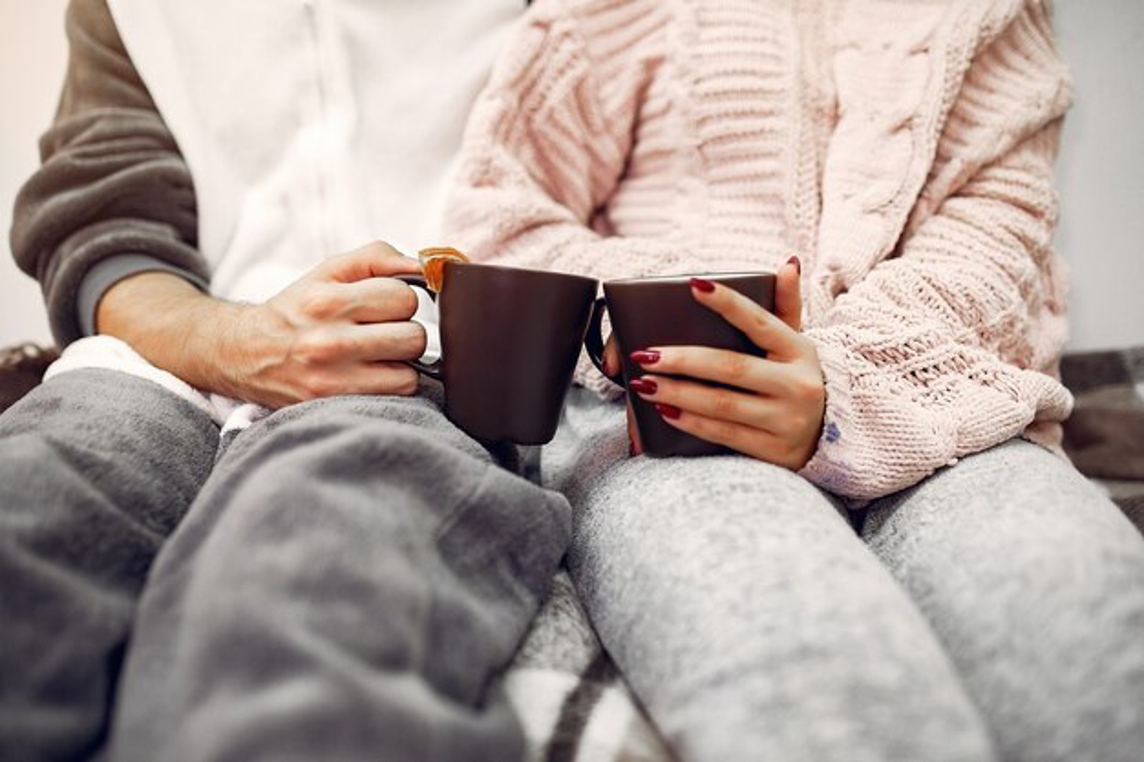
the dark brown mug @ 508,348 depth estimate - 481 millimetres
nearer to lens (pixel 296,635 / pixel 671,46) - pixel 296,635
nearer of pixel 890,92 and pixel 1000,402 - pixel 1000,402
